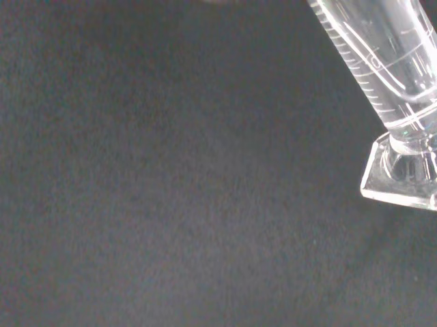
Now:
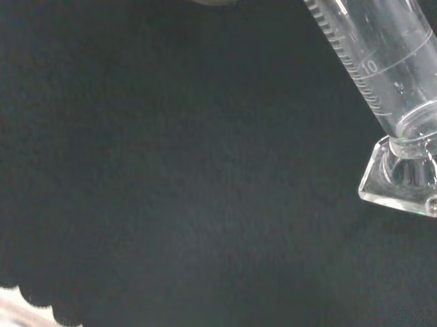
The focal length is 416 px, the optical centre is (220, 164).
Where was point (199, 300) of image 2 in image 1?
out of view
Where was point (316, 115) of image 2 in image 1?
[314, 120]
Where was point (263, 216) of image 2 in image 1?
[251, 241]
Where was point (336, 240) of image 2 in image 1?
[338, 272]
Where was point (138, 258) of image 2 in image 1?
[101, 290]
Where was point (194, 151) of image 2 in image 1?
[170, 161]
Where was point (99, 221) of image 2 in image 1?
[55, 243]
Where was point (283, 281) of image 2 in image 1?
[275, 322]
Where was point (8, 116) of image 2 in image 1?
out of view
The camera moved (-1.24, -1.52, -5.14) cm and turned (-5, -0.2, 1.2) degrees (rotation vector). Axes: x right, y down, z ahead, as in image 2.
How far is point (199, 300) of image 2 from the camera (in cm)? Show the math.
In image 1: out of view, so can't triangulate
Depth by eye ≈ 36.8 cm
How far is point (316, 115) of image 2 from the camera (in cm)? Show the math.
In image 1: (314, 120)
Lens distortion: small
With the camera's turn undone = (314, 120) rotated by (5, 0.2, -1.2) degrees = (315, 81)
Shift in y = 81 - 115 = -34 px
Pixels from centre = 81 - 164 = -83 px
Depth = (focal length × move down - pixels from centre × move ahead) / shift = (416 × (-1.52) - (-83) × (-5.14)) / (-34) = (-632.32 - 426.62) / (-34) = -1058.94 / (-34) = 31.1 cm
